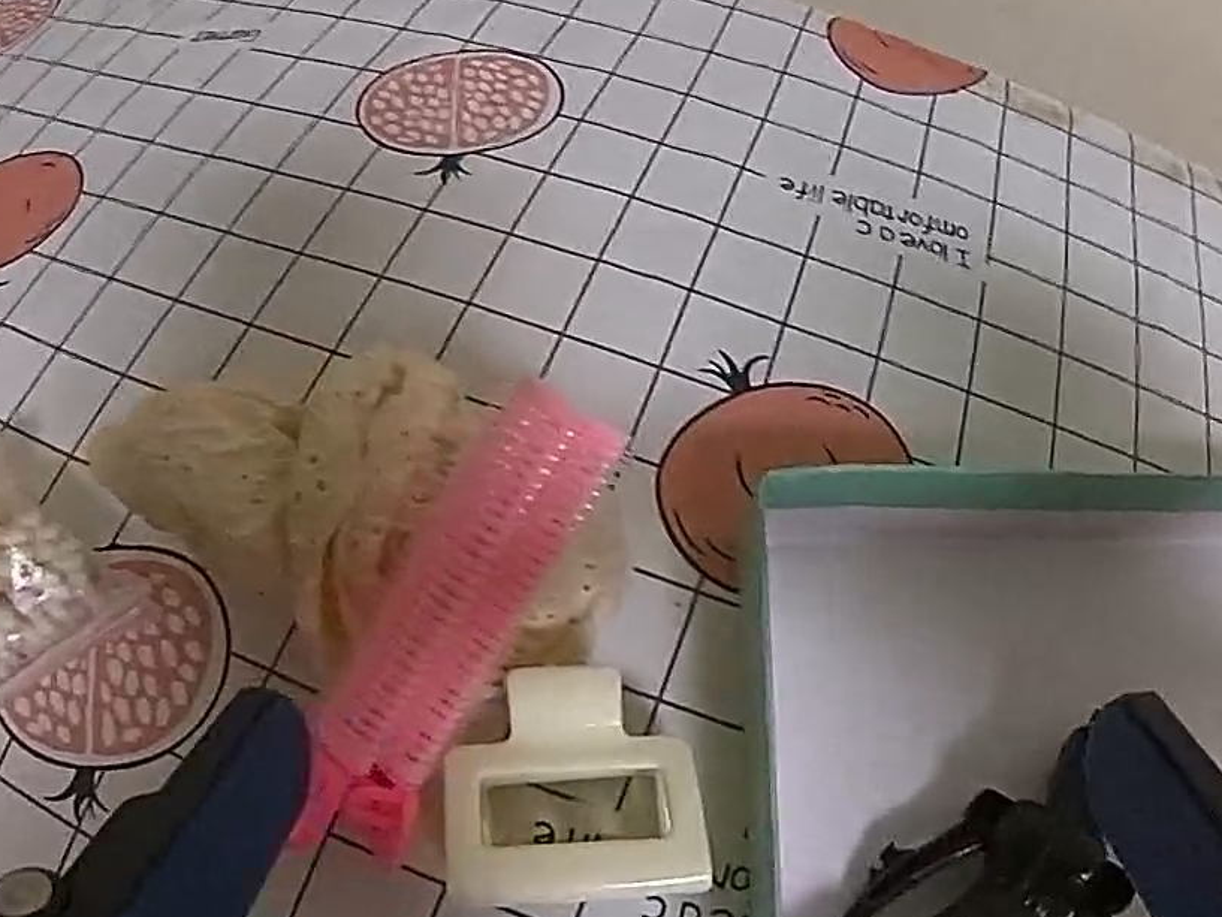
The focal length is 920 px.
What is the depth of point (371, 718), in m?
0.16
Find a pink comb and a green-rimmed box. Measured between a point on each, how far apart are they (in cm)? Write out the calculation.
Pink comb: pixel (534, 470), depth: about 16.1 cm
Green-rimmed box: pixel (941, 620), depth: about 22.2 cm
Gap across the image: about 9.9 cm
Depth gap = 22.2 - 16.1 = 6.1 cm
Straight-line distance = sqrt(gap across the image^2 + depth gap^2) = sqrt(9.9^2 + 6.1^2) = 11.6 cm
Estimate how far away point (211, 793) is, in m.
0.08
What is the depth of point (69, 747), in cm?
17.7
